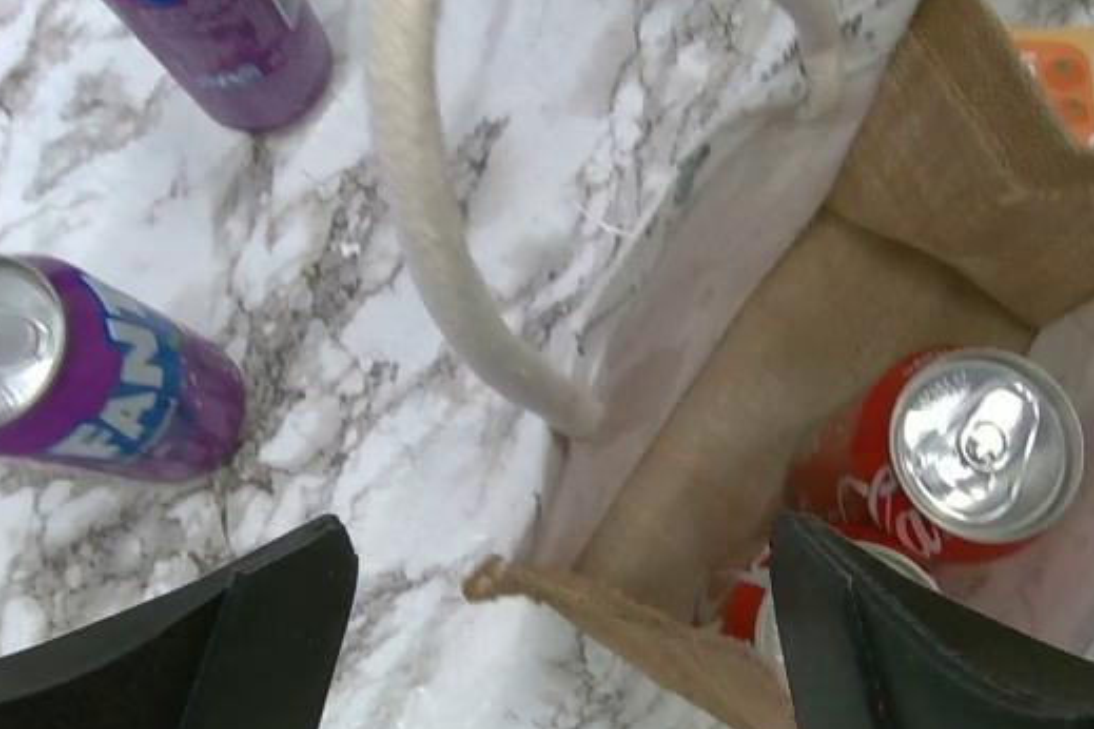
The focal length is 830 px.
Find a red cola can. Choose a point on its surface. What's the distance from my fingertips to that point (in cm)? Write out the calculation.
Where the fingertips would meet: pixel (560, 533), depth ≈ 14.9 cm
Red cola can: pixel (955, 456), depth ≈ 22.8 cm
Ahead = object depth - fingertip depth = 22.8 - 14.9 = 7.9 cm
Right of the fingertips ≈ 10.6 cm
Down from the fingertips ≈ -1.1 cm
Distance = √(ahead² + right² + down²) = √(7.9² + 10.6² + (-1.1)²) = 13.3 cm
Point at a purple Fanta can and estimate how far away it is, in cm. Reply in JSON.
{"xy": [47, 365], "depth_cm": 24.0}
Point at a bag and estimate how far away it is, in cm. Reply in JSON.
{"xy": [740, 312], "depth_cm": 35.5}
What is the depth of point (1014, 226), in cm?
25.9
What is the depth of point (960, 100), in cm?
23.7
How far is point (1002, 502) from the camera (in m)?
0.23
